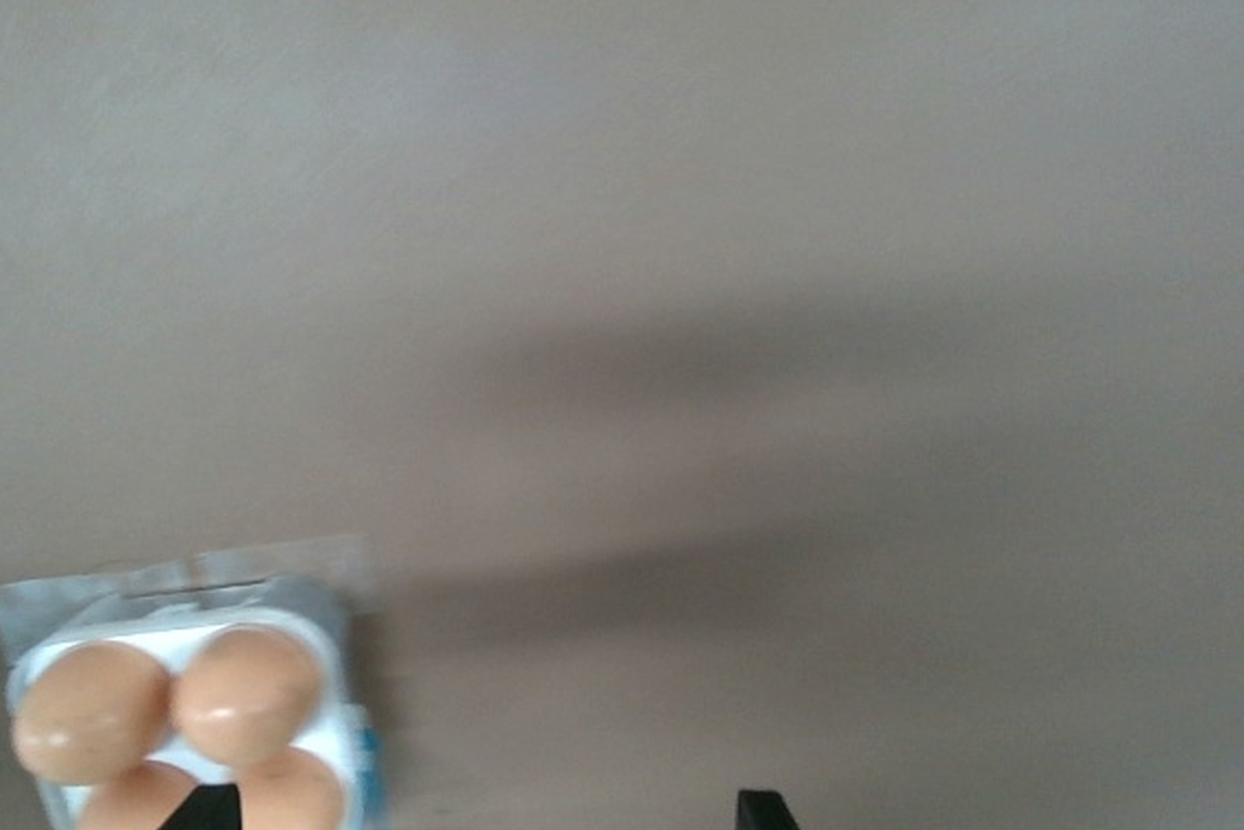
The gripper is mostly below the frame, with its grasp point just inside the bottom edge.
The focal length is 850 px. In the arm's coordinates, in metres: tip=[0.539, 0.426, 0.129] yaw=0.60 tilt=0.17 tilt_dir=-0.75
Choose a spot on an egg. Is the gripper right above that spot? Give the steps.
Egg: at (94, 715)
Spot straight below the gripper: (502, 565)
Offset right in the image ~ -0.123 m
Offset up in the image ~ -0.027 m
Image right, in the arm's axes = (cos(yaw), sin(yaw)) = (cos(0.60), sin(0.60)) = (0.825, 0.565)
Image up, in the arm's axes = (-sin(yaw), cos(yaw)) = (-0.565, 0.825)
Move = offset right * image right + offset up * image up = -0.123 * (0.825, 0.565) + (-0.027) * (-0.565, 0.825) = (-0.086, -0.092) m
Goal = tip + move = (0.539, 0.426) + (-0.086, -0.092) = (0.453, 0.334) m
Distance to move = sqrt((-0.086)**2 + (-0.092)**2) = 0.126 m
Lined up (within 0.02 m)? 0.126 >= 0.02, so no
